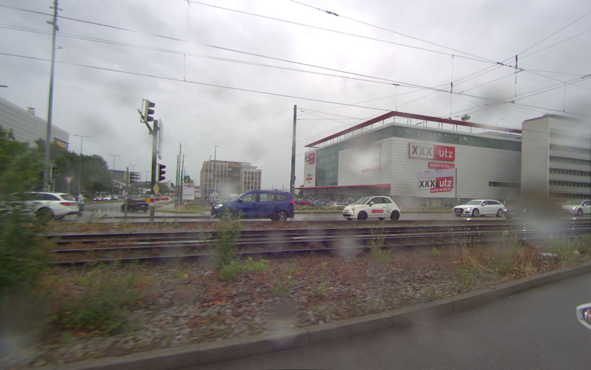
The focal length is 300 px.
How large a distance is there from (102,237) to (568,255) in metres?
11.8

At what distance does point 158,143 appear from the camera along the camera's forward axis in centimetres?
2020

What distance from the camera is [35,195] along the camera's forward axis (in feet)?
9.71

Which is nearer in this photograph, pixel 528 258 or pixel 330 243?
pixel 528 258

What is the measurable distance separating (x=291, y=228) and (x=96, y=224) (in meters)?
7.82

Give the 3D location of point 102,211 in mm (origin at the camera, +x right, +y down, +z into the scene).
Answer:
(-7906, 953, 12255)

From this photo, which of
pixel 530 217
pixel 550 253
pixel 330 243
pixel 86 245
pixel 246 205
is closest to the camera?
pixel 550 253

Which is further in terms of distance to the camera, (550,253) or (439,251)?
(439,251)

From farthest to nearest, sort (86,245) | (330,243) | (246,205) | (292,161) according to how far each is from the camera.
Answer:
1. (292,161)
2. (246,205)
3. (330,243)
4. (86,245)

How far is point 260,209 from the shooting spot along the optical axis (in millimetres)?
15841

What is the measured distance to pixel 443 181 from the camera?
152 ft

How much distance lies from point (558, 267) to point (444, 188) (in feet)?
145

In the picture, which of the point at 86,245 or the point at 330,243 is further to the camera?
the point at 330,243

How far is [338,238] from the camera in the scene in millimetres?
10285

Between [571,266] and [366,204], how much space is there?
12350 millimetres

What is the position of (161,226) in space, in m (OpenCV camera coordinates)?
(-5.73, 1.57, 12.69)

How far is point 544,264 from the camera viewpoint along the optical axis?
578 centimetres

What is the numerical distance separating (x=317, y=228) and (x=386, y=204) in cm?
690

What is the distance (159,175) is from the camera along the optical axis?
2025cm

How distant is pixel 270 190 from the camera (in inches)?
643

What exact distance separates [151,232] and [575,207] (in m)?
38.5

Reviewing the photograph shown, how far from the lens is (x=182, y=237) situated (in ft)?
32.6

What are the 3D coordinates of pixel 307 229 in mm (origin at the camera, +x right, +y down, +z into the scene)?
(422, 1747, 13189)
